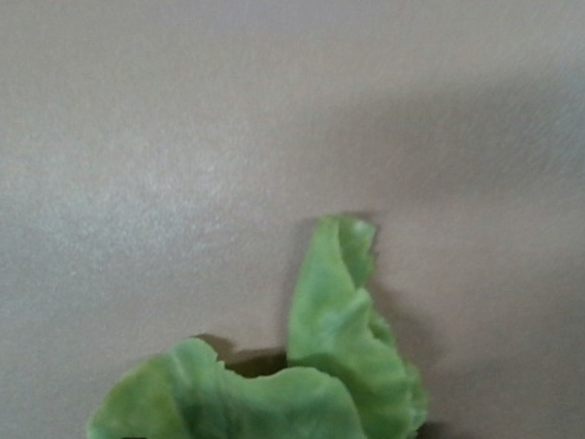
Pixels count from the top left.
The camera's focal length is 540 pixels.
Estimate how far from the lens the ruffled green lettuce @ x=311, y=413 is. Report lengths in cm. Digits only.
13.4
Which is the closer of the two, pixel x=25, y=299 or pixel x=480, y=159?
pixel x=480, y=159
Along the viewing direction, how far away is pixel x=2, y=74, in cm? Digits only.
16.1
